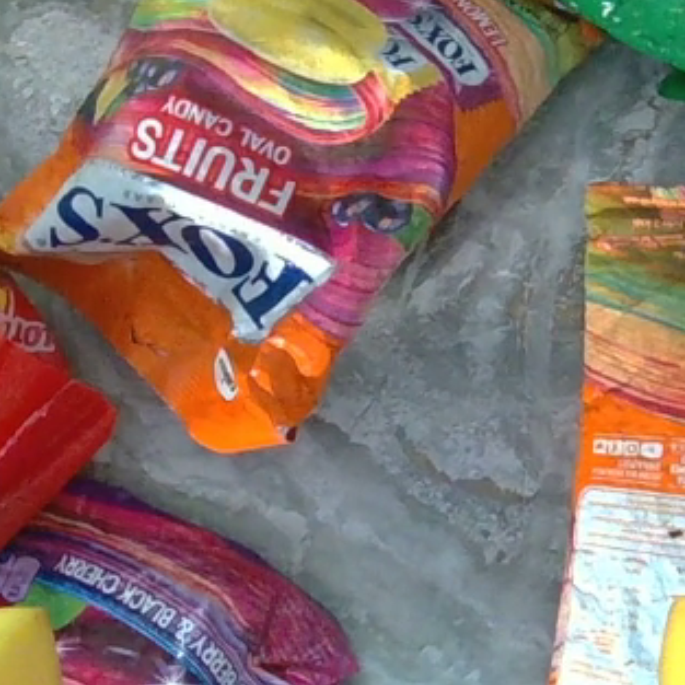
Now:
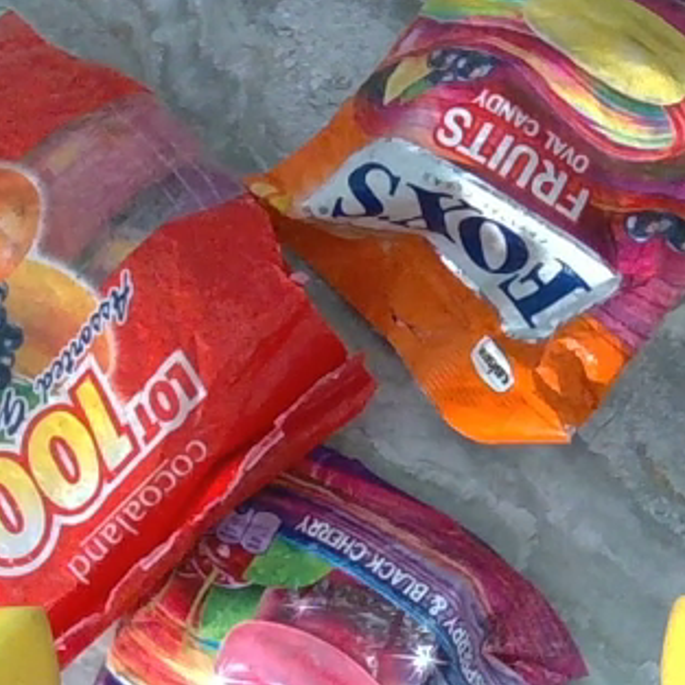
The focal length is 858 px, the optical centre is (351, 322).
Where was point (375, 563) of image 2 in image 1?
[127, 594]
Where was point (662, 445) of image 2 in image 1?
[420, 425]
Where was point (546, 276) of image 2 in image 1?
[273, 274]
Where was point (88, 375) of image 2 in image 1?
out of view
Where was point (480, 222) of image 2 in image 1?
[196, 229]
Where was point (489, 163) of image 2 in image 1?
[184, 170]
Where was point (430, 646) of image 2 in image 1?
[177, 672]
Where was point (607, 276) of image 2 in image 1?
[325, 266]
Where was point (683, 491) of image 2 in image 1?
[445, 468]
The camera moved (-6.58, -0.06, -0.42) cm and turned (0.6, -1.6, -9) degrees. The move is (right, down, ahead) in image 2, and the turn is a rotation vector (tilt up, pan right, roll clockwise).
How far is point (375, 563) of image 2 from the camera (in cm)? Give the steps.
Match in image 1: (127, 594)
Lens distortion: small
With the camera's turn undone = (127, 594) rotated by (-0.6, 1.6, 9) degrees = (111, 565)
Disparity in x = 111 - 375 = -264 px
Pixels from centre = 111 - 351 = -240 px
Depth = (focal length × move right - pixels from centre × move ahead) / disparity = (858 × (-6.58) - (-240) × (-0.42)) / (-264) = (-5645.64 - 100.8) / (-264) = -5746.44 / (-264) = 21.8 cm
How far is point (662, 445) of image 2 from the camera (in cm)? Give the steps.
Match in image 1: (420, 425)
Lens distortion: small
With the camera's turn undone = (420, 425) rotated by (-0.6, 1.6, 9) degrees = (426, 446)
Disparity in x = 426 - 662 = -236 px
Pixels from centre = 426 - 351 = 75 px
Depth = (focal length × move right - pixels from centre × move ahead) / disparity = (858 × (-6.58) - 75 × (-0.42)) / (-236) = (-5645.64 - (-31.5)) / (-236) = -5614.14 / (-236) = 23.8 cm
